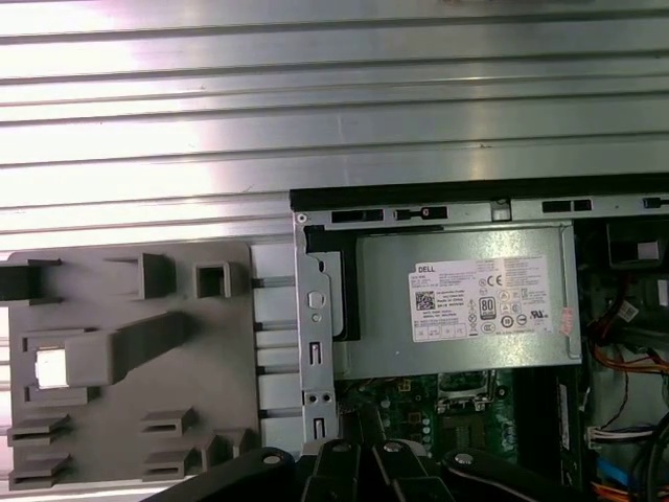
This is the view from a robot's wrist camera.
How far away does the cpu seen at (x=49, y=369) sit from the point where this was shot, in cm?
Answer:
35 centimeters from the camera.
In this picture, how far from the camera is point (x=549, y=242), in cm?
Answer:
23 centimeters from the camera.
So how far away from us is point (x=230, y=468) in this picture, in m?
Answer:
The camera is 0.10 meters from point (x=230, y=468).
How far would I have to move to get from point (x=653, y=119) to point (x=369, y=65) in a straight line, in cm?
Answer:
About 28 centimeters, straight-line.
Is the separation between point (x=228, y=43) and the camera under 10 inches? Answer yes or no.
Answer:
no
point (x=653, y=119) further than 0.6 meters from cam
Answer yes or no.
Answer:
no
